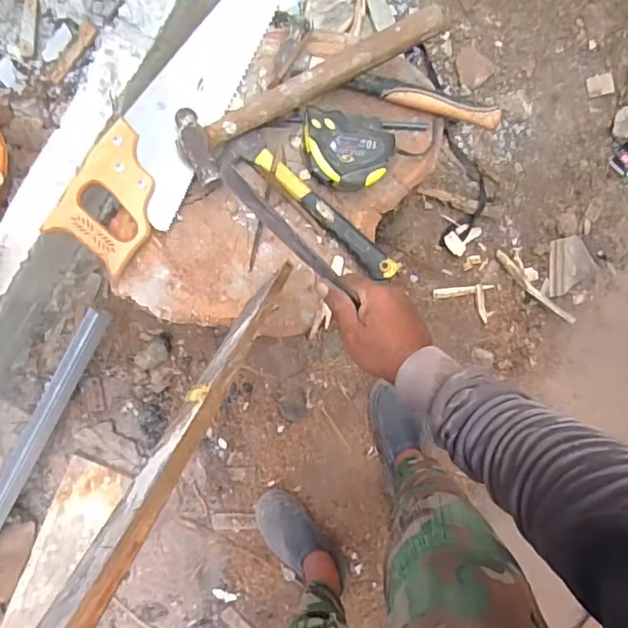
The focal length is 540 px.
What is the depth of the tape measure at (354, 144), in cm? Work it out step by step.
Edges: (303, 148), (395, 148)
Actual size across the line of sight ≈ 11.1 cm
Size in pixels = 395 - 303 = 92 px
Depth = focal length * actual size / size in pixels = 540 * 11.1 / 92 = 65.2 cm
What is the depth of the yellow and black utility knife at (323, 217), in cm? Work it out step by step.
Edges: (254, 156), (392, 277)
Actual size across the line of sight ≈ 22.5 cm
Size in pixels = sqrt((392 - 254)^2 + (277 - 156)^2) = 184 px
Depth = focal length * actual size / size in pixels = 540 * 22.5 / 184 = 66.0 cm
